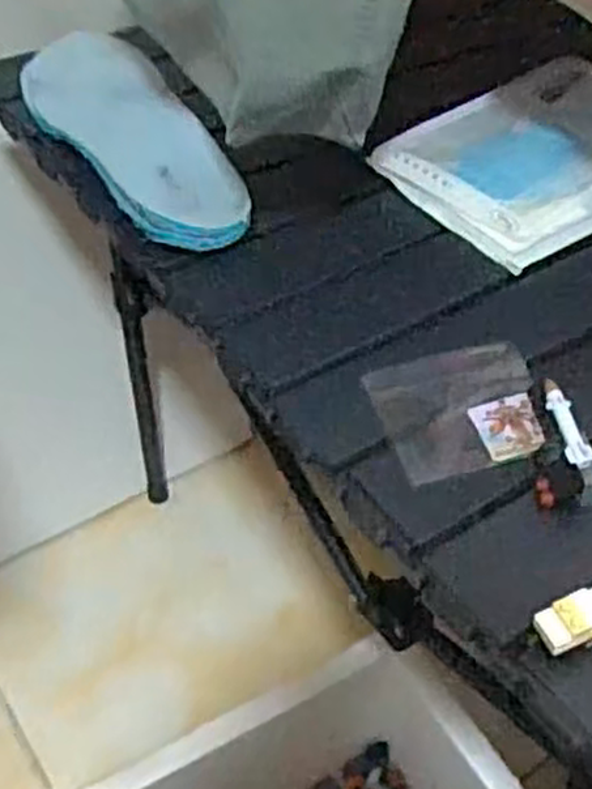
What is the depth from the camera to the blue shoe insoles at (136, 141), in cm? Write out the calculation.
Opposite edges: (46, 46), (237, 241)
Real size across the line of sight ≈ 18.1 cm
Size in pixels = √((237 - 46)² + (241 - 46)²) = 273 px
Focal length ≈ 960 px
Distance = focal length · real size / size in pixels = 960 · 18.1 / 273 = 63.6 cm
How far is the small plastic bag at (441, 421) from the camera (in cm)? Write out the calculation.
Opposite edges: (378, 420), (532, 381)
Real size across the line of sight ≈ 8.0 cm
Size in pixels = √((532 - 378)² + (420 - 381)²) = 159 px
Distance = focal length · real size / size in pixels = 960 · 8.0 / 159 = 48.3 cm
